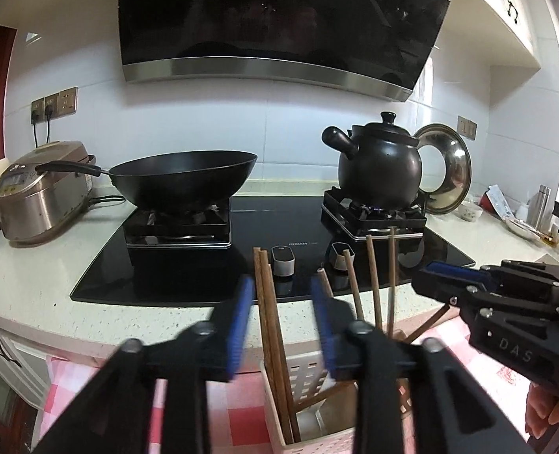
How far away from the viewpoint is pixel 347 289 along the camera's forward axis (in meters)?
0.354

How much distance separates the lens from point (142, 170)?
48.9cm

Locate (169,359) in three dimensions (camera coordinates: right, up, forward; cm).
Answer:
(-3.7, -4.5, 6.7)

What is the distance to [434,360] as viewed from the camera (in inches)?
2.45

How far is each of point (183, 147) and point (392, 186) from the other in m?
0.605

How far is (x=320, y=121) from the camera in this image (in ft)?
2.455

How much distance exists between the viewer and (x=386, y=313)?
0.309 m

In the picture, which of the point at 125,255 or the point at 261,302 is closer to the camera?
the point at 261,302

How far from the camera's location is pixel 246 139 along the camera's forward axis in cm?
72.7

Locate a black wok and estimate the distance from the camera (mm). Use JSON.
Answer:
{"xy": [183, 176], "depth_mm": 333}

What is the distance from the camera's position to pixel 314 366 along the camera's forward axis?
7.82 inches

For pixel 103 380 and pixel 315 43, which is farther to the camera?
pixel 315 43

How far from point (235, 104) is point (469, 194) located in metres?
1.218

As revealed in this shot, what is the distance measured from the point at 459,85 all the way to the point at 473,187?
1.856ft

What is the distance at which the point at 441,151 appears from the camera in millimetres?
615

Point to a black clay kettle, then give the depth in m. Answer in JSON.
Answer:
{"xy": [380, 160], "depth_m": 0.468}

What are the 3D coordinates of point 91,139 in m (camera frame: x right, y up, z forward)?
(-0.631, 0.289, 0.597)

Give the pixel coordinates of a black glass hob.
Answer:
(283, 208)

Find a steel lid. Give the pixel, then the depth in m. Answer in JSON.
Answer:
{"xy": [451, 168], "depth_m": 0.604}

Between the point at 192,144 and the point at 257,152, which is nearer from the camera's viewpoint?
the point at 192,144

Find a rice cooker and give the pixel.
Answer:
(43, 196)

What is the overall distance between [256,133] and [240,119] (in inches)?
2.76

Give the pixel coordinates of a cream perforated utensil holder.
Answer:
(315,450)
